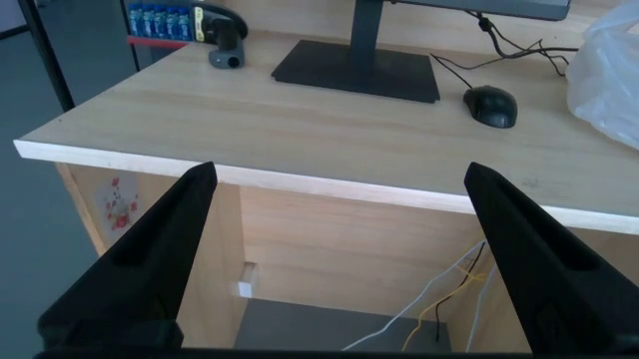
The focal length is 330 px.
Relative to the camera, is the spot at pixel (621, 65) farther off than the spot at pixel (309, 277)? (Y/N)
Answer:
N
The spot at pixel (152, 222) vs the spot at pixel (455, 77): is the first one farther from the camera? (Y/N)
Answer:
N
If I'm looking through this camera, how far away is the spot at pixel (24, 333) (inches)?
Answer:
approx. 41.2 inches
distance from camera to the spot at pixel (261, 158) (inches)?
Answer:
approx. 11.3 inches
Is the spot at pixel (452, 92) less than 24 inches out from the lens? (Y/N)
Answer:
Y
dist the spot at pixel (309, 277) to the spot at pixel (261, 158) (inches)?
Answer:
approx. 34.2 inches
